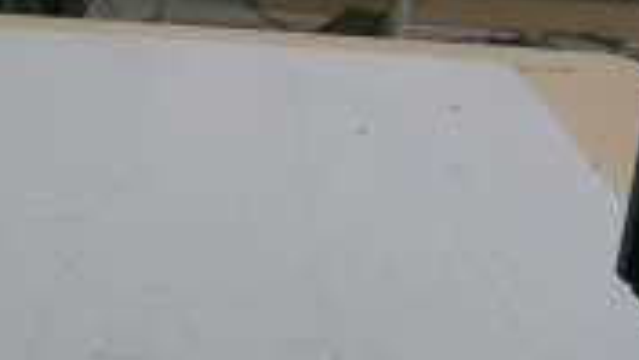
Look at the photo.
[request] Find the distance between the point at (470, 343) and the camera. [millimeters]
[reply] 251 mm
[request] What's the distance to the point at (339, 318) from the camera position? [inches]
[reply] 10 in
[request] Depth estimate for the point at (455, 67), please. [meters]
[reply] 0.47 m
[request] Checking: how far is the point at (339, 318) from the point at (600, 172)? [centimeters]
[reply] 20 cm
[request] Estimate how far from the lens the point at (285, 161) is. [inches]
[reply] 13 in
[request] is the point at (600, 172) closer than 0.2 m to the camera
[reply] no
